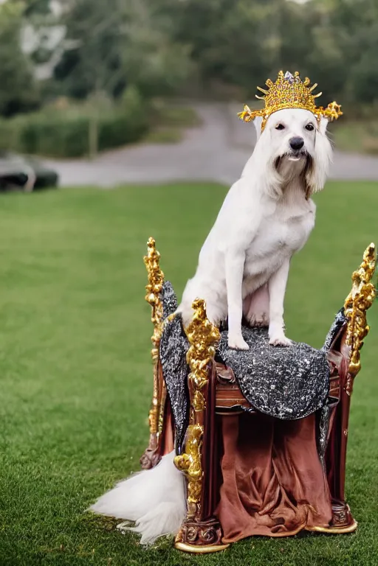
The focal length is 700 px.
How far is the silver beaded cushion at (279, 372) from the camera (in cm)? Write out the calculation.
Edges: (216, 353), (328, 394)
Physical span ≈ 34.9 cm
Apparent span = √((328 − 216)² + (394 − 353)²) = 119 px
Distance = focal length × physical span ÷ apparent span = 700 × 34.9 ÷ 119 = 205.3 cm
